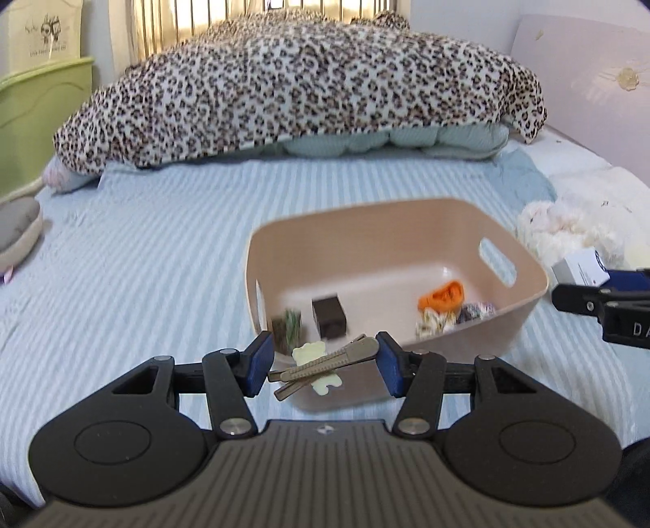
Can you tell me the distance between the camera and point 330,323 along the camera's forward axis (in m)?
0.34

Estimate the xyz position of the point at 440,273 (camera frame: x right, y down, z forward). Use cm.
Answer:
(16.6, 0.3, 41.0)

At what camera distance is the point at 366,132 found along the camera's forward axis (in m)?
0.71

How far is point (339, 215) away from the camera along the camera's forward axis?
0.36 meters

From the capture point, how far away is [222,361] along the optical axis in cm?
9.4

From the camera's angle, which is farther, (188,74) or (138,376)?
(188,74)

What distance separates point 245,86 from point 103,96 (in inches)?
17.63

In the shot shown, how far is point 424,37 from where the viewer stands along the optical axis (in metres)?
0.53

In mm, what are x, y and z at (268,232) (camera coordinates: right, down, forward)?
(-64, -46, 346)

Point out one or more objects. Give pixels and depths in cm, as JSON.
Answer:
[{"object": "beige basket", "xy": [406, 228], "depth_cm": 37.2}, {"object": "hair clip", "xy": [325, 364], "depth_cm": 12.8}]

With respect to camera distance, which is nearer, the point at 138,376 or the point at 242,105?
the point at 138,376

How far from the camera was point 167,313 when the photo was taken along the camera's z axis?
379 millimetres

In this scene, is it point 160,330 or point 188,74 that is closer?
point 160,330

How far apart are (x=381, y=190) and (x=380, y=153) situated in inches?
9.25

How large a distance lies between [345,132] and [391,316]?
53.6 centimetres

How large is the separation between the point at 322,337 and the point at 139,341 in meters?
0.24

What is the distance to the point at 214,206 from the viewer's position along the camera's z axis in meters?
0.59

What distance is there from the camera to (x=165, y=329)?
35.7cm
